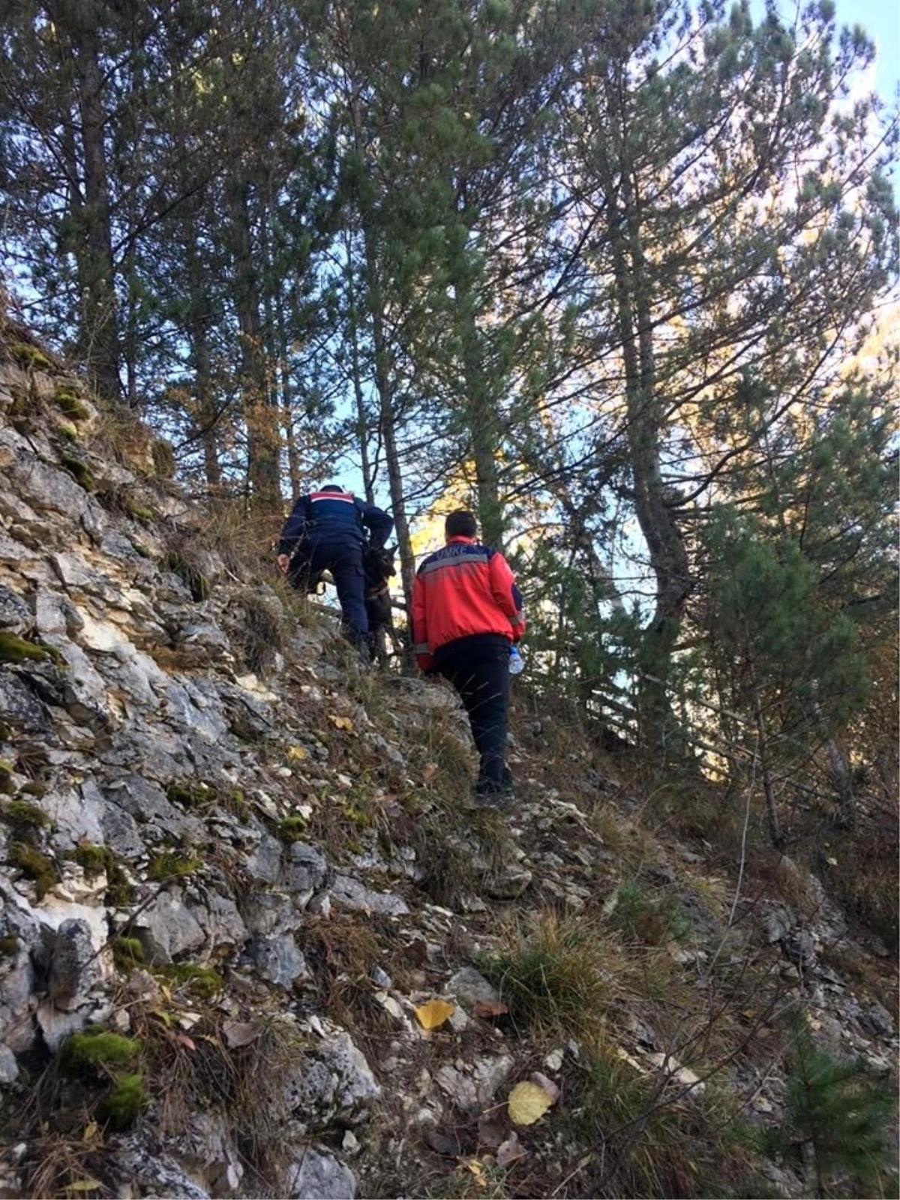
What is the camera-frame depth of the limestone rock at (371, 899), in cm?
406.6
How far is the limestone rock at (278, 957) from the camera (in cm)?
332.8
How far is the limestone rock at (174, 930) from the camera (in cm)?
308.2
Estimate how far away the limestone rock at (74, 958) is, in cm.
258.0
